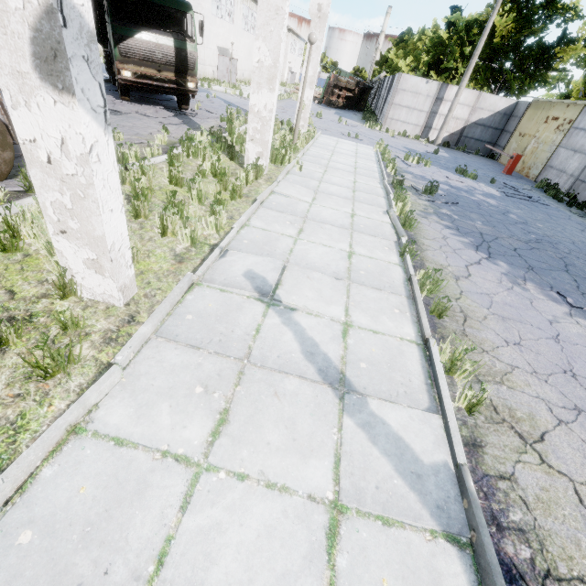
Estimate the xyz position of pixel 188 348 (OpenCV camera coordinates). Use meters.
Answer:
(-1.05, 0.56, 2.94)

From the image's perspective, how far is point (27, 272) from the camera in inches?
132

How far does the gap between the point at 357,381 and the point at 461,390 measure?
1.16 metres

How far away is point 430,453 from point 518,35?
87.6 ft

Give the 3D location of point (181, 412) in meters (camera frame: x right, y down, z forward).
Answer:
(-0.92, 0.99, 2.42)

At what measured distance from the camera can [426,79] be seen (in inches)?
826

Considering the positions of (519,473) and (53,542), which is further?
(519,473)

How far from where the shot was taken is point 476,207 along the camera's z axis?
9.64 meters

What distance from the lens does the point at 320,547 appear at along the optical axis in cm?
190

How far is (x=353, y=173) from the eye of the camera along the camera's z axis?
10125 mm

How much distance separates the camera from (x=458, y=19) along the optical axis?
65.4 feet

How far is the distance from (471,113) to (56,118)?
27179mm

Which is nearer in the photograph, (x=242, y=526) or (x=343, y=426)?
(x=242, y=526)

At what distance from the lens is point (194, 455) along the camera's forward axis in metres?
2.18

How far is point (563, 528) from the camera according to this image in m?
2.27

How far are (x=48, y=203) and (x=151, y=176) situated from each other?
10.3ft

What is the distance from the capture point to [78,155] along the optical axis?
2297 mm

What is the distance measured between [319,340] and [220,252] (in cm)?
202

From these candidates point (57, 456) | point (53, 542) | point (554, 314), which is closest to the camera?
point (53, 542)

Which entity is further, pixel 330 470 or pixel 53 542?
pixel 330 470

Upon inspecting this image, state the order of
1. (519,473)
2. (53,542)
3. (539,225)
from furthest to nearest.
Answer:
1. (539,225)
2. (519,473)
3. (53,542)

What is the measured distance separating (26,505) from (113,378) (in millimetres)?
887

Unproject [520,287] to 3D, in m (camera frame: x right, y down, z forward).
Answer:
(4.26, -0.09, 5.48)
